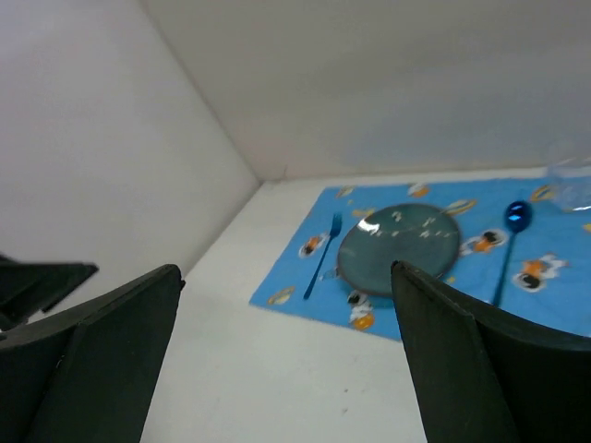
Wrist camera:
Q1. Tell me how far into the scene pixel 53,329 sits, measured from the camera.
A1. Estimated at 8.3 centimetres.

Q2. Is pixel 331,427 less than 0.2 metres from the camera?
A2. No

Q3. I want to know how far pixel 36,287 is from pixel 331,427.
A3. About 38.3 centimetres apart.

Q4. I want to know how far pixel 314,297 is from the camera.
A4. Estimated at 65.9 centimetres.

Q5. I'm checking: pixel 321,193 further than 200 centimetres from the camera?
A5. No

